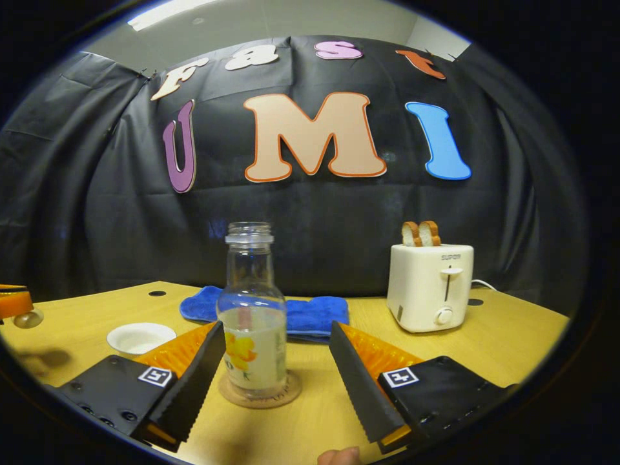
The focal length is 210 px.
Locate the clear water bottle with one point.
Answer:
[254, 316]

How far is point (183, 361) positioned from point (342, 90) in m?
0.726

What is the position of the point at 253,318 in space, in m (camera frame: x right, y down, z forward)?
(-0.043, 0.077, 0.144)

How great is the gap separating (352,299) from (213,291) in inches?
14.67

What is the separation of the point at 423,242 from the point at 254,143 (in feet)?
1.666

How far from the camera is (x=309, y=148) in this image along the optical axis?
49.5cm

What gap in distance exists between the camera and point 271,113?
49.1 centimetres

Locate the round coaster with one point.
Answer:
(258, 394)

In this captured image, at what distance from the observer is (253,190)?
0.527m

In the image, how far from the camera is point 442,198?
47.5 cm

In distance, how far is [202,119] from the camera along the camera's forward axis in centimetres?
52.5

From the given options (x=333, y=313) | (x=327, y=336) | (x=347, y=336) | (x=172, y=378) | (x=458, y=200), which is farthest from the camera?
(x=458, y=200)

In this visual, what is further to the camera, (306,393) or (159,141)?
(159,141)

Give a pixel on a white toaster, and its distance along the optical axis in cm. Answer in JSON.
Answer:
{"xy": [430, 285], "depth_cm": 28.0}

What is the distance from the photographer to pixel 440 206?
476mm

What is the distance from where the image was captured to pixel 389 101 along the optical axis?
0.477 meters

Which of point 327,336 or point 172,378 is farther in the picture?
point 327,336

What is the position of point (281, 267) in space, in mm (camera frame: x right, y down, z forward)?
(-75, 108, 544)

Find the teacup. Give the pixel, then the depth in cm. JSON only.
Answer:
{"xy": [141, 337], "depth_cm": 15.3}

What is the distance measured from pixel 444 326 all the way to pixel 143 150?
44.17 inches

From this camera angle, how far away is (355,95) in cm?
48.1
